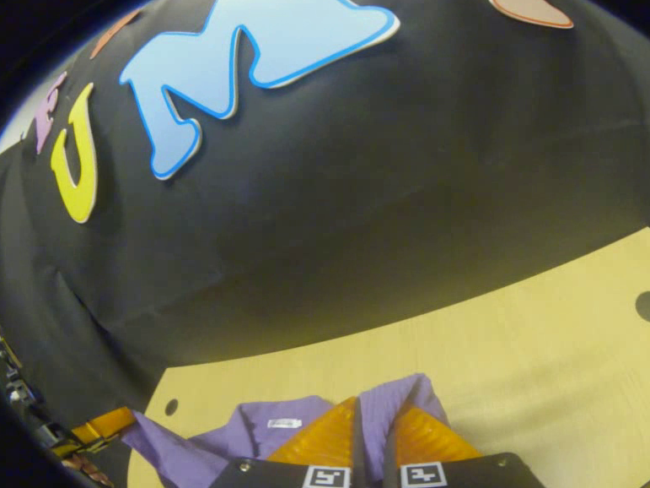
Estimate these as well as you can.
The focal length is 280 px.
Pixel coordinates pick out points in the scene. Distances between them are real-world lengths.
The distance separating the point at [185, 251] and the point at [546, 107] is roughly 0.499 metres.
Seen from the camera, the point at [252, 211] lies at a depth of 0.306 metres.
Of the point at [364, 325] and the point at [506, 393], the one in front from the camera's view is the point at [506, 393].
Seen from the camera, the point at [527, 371] lies at a depth of 0.175 metres.
The estimated depth of the point at [185, 251] from the camera is 0.366 metres.
The direct distance between the point at [506, 393] and the point at [364, 325] works out to 0.223 metres.
From the point at [527, 371] to the point at [309, 162] it is 0.319 metres.
